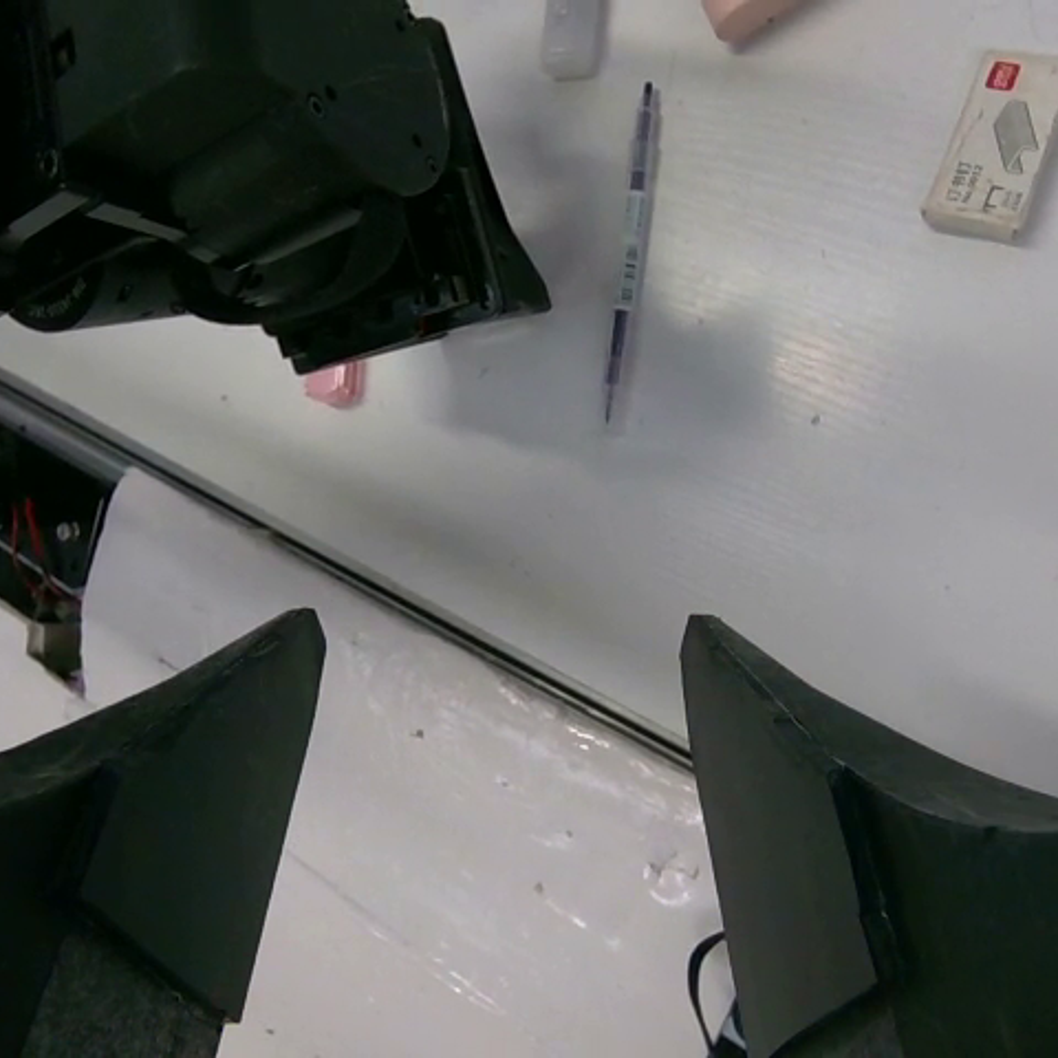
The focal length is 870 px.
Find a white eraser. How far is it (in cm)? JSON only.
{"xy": [1006, 144], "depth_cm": 28.0}
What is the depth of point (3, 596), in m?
0.558
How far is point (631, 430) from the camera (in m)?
0.359
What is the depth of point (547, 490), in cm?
37.8
